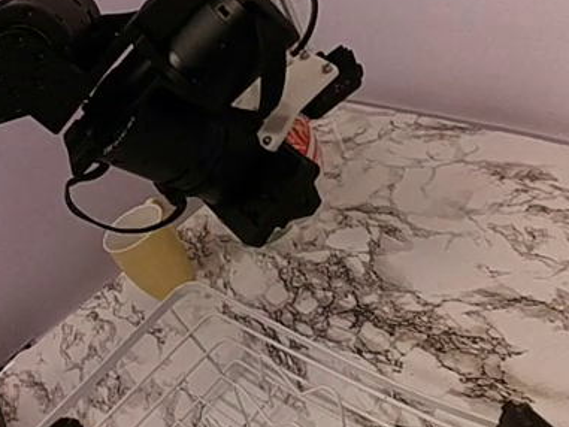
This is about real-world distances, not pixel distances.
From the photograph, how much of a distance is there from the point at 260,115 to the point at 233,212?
0.217 ft

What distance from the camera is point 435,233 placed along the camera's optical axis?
535mm

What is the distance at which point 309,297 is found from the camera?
0.534 m

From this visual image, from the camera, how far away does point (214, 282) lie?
2.007ft

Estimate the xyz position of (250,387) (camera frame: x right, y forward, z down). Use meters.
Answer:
(-0.032, 0.471, 0.165)

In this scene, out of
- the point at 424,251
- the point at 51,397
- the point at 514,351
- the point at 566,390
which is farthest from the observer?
the point at 51,397

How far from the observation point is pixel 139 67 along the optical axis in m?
0.250

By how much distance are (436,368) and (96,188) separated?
21.69 inches

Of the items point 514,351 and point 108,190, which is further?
point 108,190

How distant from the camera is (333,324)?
0.494 m

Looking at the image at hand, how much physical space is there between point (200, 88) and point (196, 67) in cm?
1.2

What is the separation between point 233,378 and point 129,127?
1.020 feet

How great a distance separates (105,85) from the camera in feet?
0.839

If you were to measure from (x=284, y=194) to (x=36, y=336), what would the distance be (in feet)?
1.962

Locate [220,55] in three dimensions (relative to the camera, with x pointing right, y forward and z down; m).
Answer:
(-0.032, 0.243, -0.077)

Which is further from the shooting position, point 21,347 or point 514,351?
point 21,347

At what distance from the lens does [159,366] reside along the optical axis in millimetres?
531

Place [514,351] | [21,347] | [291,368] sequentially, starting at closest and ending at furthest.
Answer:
[514,351] → [291,368] → [21,347]

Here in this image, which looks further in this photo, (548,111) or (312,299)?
(548,111)

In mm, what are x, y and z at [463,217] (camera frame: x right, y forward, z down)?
(193, 534, 5)

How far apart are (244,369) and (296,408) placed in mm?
79

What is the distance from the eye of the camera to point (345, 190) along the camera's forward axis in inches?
25.87

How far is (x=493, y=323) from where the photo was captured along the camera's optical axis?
0.420 m
